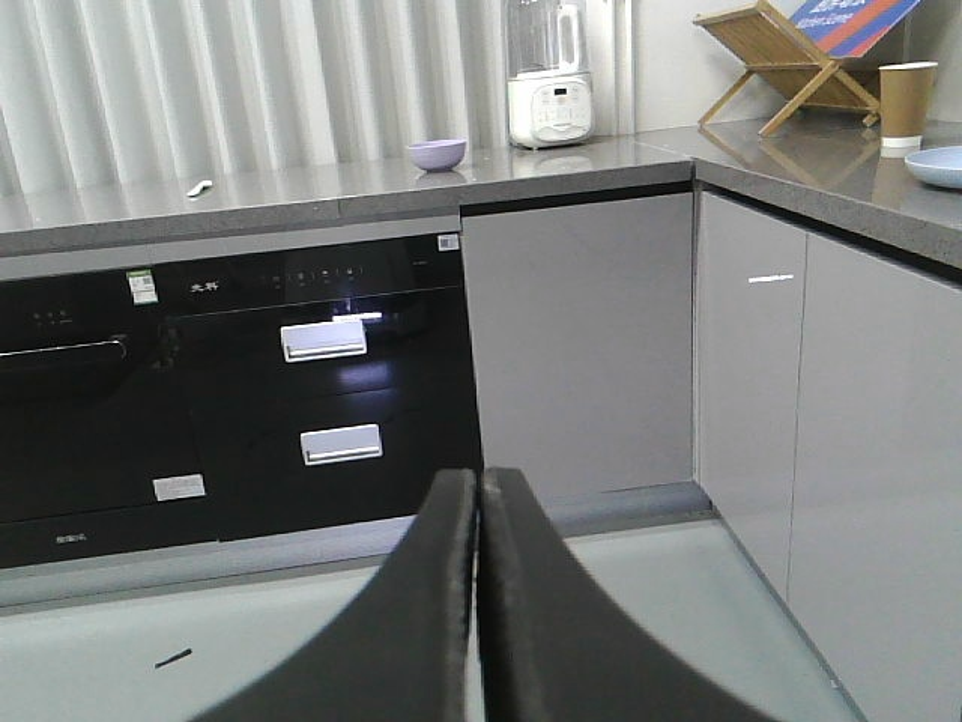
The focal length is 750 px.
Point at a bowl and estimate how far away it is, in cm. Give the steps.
Position in the image: (438, 151)
Opposite edges: (411, 157), (465, 154)
Size in pixels = sqrt((465 - 411)^2 + (157 - 154)^2) = 54 px
Actual size ≈ 11.6 cm
Distance from the camera = focal length * actual size / size in pixels = 750 * 11.6 / 54 = 161.1 cm
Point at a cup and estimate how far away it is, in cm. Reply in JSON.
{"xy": [905, 103], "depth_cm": 118.1}
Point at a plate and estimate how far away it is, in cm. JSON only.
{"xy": [935, 167], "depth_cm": 92.3}
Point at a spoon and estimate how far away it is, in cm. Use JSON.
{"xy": [197, 187], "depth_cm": 169.4}
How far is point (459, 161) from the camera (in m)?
1.644
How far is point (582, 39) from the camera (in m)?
1.806
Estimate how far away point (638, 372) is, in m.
1.601
